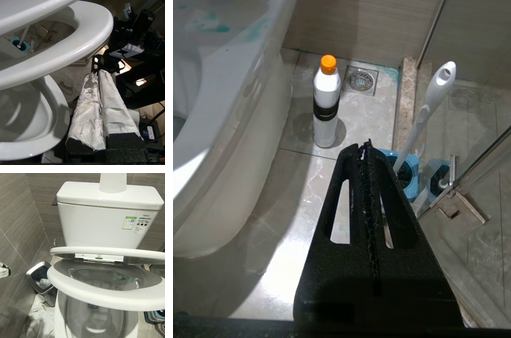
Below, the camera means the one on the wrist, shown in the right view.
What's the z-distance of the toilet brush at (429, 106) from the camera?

About 414 millimetres

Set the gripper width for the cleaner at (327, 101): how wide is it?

About 57 millimetres

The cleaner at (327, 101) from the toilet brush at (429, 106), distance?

About 280 millimetres

